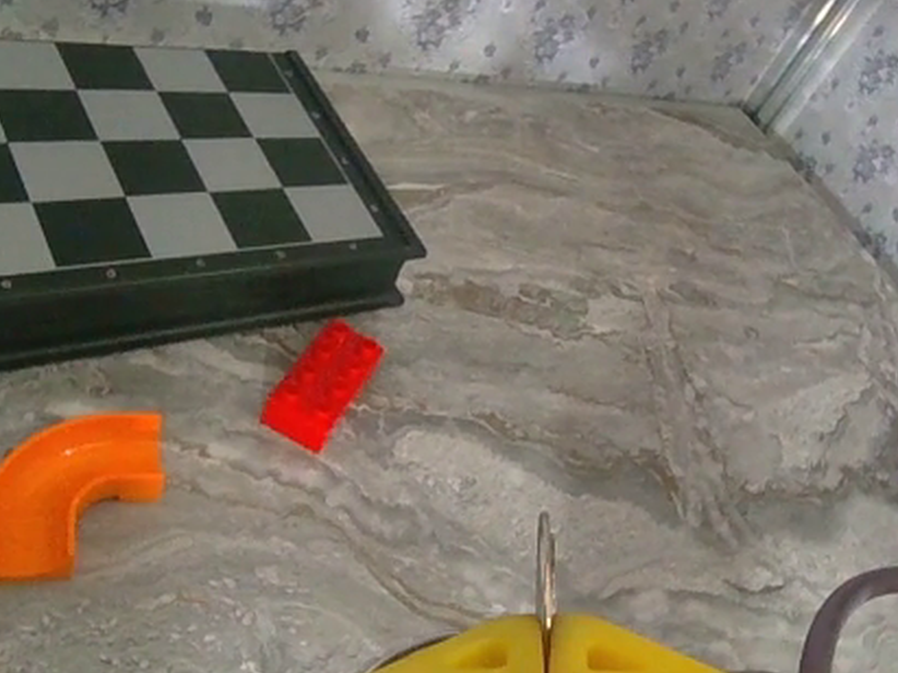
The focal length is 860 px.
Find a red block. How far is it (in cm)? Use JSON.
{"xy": [322, 383], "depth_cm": 40.3}
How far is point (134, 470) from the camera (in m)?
0.35
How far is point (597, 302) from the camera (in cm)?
56.9
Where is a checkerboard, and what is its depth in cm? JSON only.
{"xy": [84, 182], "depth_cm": 39.4}
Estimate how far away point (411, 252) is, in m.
0.46
